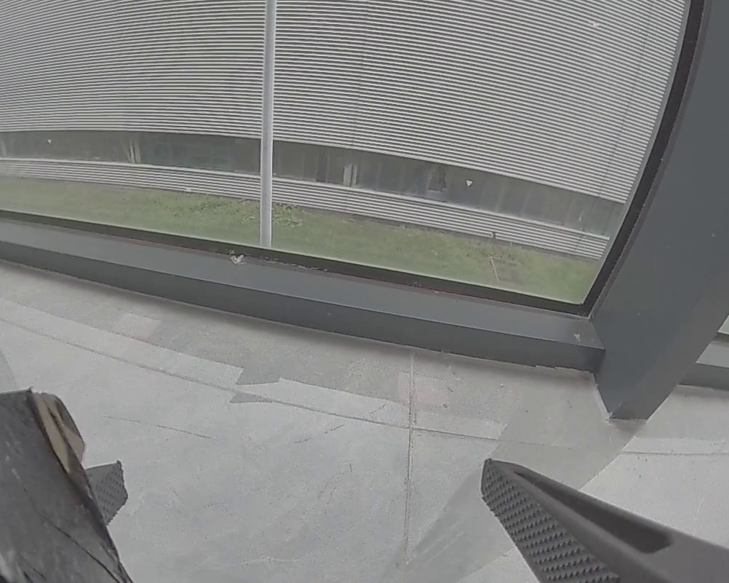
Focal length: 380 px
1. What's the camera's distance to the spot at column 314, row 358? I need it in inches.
17
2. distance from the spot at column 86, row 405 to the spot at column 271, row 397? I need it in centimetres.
20
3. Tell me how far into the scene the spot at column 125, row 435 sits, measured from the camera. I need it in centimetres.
31
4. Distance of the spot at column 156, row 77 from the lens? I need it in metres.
0.40
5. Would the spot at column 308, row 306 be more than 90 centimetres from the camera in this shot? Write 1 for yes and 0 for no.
0
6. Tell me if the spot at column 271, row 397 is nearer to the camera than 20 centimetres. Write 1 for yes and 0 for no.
0
